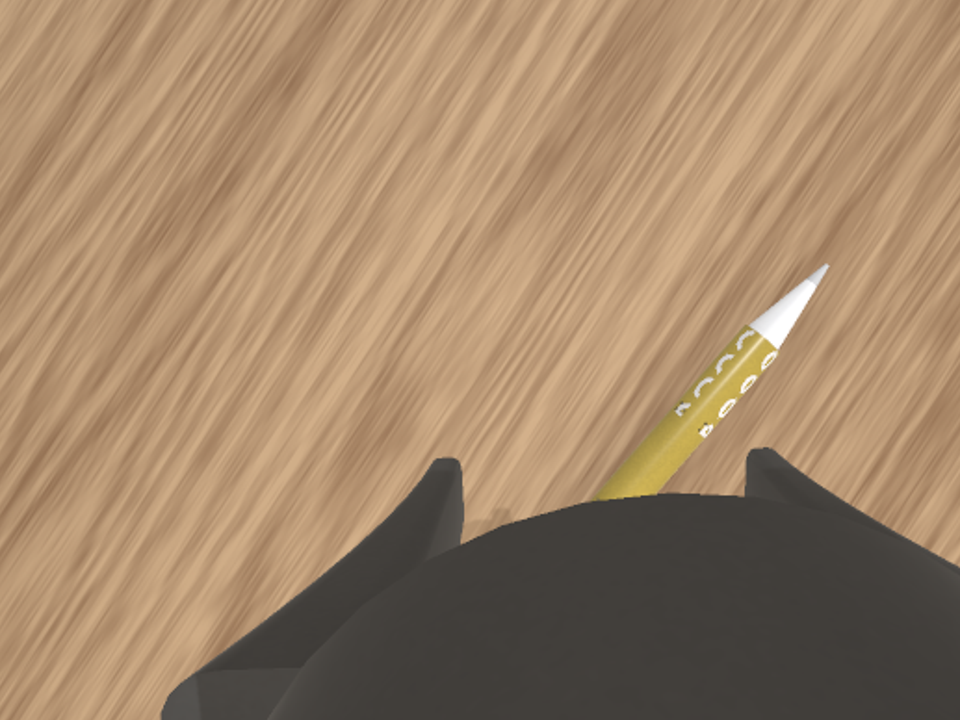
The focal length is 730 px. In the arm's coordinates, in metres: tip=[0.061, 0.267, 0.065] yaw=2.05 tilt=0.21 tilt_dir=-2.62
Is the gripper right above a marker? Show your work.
Marker: pixel (708, 398)
Spot straight below the gripper: (583, 390)
Gap right in the picture ≈ 0.032 m
Gap up in the picture ≈ -0.001 m
Picture right, in the arm's axes = (cos(yaw), sin(yaw)) = (cos(2.05), sin(2.05)) = (-0.461, 0.887)
Picture up, in the arm's axes = (-sin(yaw), cos(yaw)) = (-0.887, -0.461)
Move = gap right × picture right + gap up × picture up = 0.032 × (-0.461, 0.887) + (-0.001) × (-0.887, -0.461) = (-0.014, 0.029) m
Goal = tip + move = (0.061, 0.267) + (-0.014, 0.029) = (0.047, 0.296) m
Length of the move = √((-0.014)² + 0.029²) = 0.032 m
Lined up (within 0.02 m)? 0.032 ≥ 0.02, so no
